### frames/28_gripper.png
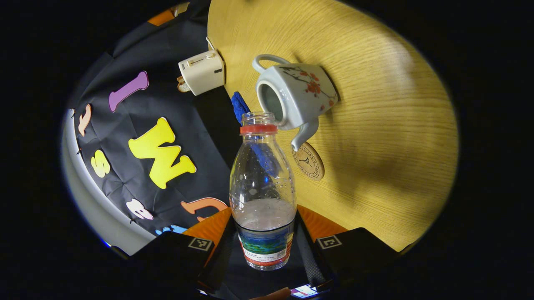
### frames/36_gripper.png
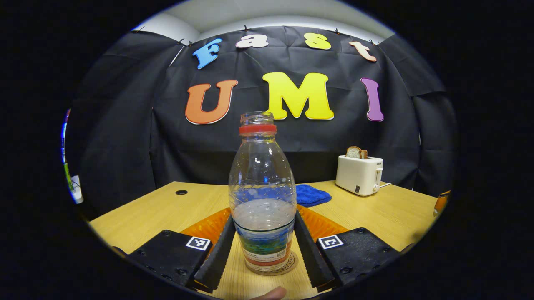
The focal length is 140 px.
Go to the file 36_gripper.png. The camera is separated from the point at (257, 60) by 53.6 centimeters.
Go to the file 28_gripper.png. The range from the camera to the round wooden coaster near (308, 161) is 20.5 centimeters.
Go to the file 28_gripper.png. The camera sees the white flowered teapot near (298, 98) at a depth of 7.0 centimeters.
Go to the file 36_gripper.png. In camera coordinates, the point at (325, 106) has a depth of 52.2 centimeters.
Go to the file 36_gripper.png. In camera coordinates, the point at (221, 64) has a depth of 56.7 centimeters.
